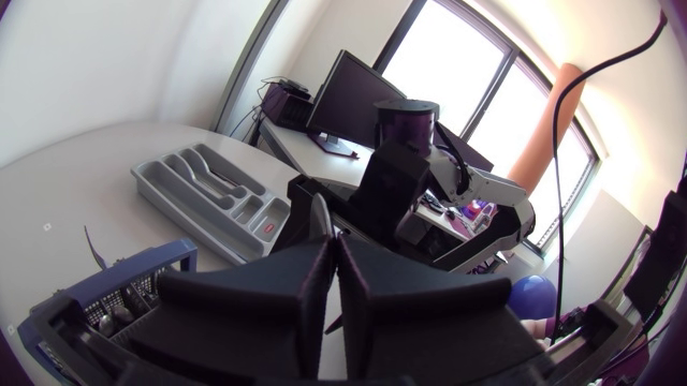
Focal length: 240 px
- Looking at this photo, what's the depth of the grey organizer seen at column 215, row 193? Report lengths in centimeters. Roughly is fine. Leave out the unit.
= 57
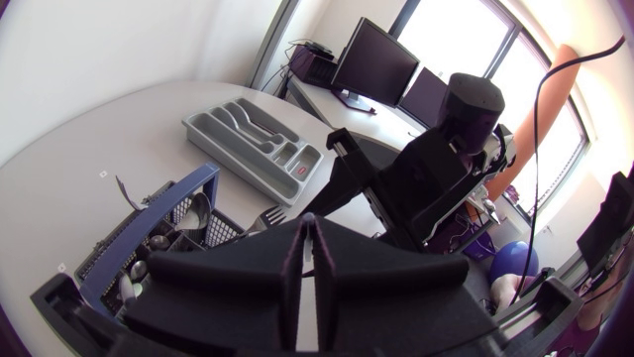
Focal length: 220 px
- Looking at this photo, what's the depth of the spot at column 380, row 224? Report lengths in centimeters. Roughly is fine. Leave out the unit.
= 65
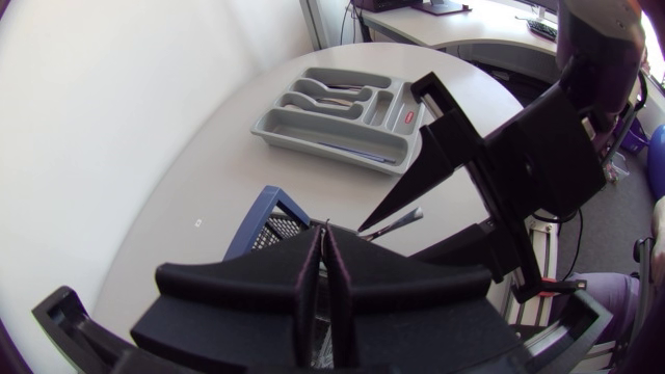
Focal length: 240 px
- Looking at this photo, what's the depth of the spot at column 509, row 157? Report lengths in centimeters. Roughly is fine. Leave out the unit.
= 9
